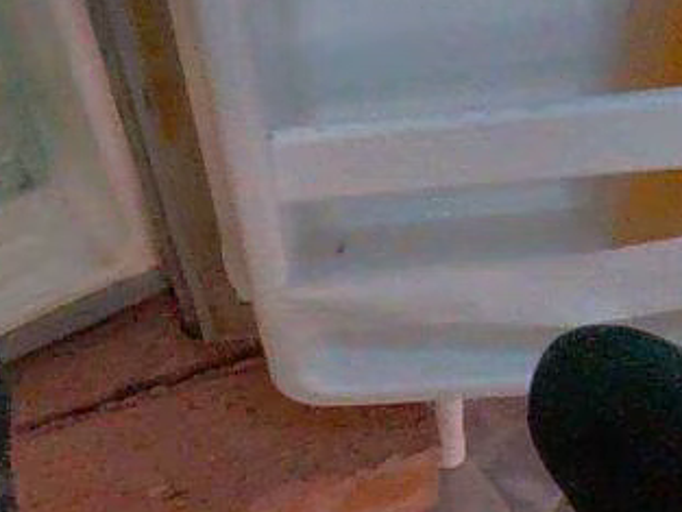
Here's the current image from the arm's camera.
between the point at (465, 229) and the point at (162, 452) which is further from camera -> the point at (162, 452)
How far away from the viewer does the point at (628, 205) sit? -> about 27.5 cm
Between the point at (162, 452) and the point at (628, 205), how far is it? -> about 24.4 cm
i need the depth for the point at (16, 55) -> about 43.0 cm
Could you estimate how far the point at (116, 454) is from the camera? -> about 41.4 cm
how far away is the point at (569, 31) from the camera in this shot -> about 30.3 cm
